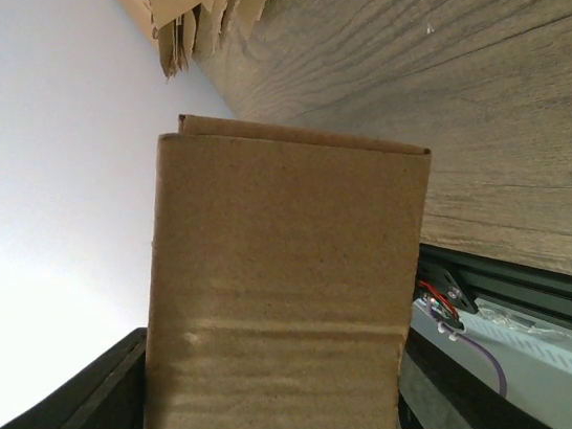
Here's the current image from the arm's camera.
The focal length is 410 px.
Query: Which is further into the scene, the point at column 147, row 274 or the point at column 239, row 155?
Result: the point at column 147, row 274
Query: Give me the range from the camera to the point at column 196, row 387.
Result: 0.077 metres
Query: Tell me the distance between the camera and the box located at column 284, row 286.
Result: 0.077 metres
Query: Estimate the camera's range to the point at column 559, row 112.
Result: 0.215 metres
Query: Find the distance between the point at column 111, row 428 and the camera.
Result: 0.062 metres
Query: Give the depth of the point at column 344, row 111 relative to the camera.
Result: 0.389 metres
